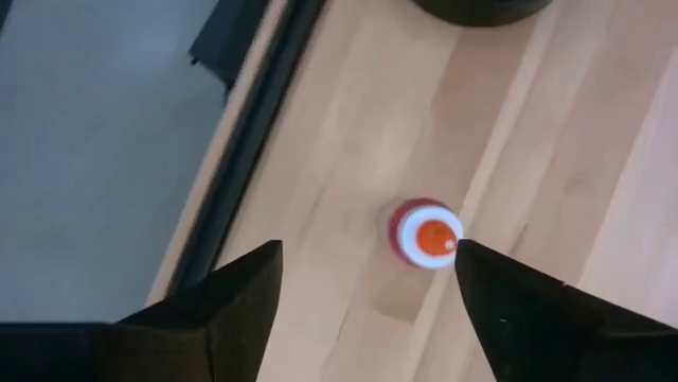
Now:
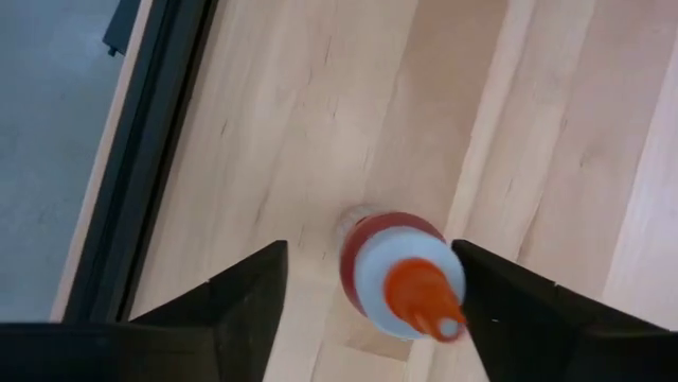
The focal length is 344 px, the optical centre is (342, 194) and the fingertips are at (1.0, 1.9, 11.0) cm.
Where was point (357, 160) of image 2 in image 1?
[392, 172]
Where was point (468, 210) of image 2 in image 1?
[473, 216]
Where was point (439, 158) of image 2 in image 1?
[454, 176]
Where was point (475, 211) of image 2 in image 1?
[479, 217]
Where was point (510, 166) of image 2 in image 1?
[508, 186]
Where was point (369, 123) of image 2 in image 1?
[403, 147]
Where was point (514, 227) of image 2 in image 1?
[509, 231]
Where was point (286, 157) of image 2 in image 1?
[341, 164]
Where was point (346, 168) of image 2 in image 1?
[385, 175]
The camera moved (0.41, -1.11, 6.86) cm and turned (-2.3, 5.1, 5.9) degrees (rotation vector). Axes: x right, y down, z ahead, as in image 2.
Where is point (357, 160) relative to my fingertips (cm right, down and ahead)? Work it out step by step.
In image 1: (392, 172)
Lens distortion: small
Without the rotation = (392, 172) rotated by (2.3, -5.1, -5.9) degrees = (358, 155)
Shift in y = 155 - 160 = -5 px, too small to triangulate
Depth: about 18.2 cm
Right of the camera = (x - centre x) * depth / focal length = (357 - 342) * 18.2 / 344 = 0.8 cm
Down from the camera = (y - centre y) * depth / focal length = (160 - 194) * 18.2 / 344 = -1.8 cm
Offset = (right, down, depth) - fingertips = (0.8, -1.8, 18.2) - (1.0, 1.9, 11.0) = (-0.2, -3.7, 7.2) cm
Between the fingers? no
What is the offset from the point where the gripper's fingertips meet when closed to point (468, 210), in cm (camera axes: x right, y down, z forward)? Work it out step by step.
In image 1: (473, 216)
Lens distortion: small
Without the rotation = (473, 216) rotated by (2.3, -5.1, -5.9) degrees = (440, 190)
Shift in x = 440 - 468 = -28 px
Pixels from centre = 440 - 342 = 98 px
Depth = (focal length * move right - pixels from centre * move ahead) / shift = (344 * 0.41 - 98 * 6.86) / (-28) = (141.04 - 672.28) / (-28) = -531.24 / (-28) = 19.0 cm
Right of the camera = (x - centre x) * depth / focal length = (468 - 342) * 19.0 / 344 = 7.0 cm
Down from the camera = (y - centre y) * depth / focal length = (210 - 194) * 19.0 / 344 = 0.9 cm
Offset = (right, down, depth) - fingertips = (7.0, 0.9, 19.0) - (1.0, 1.9, 11.0) = (6.0, -1.0, 8.0) cm
Between the fingers? no
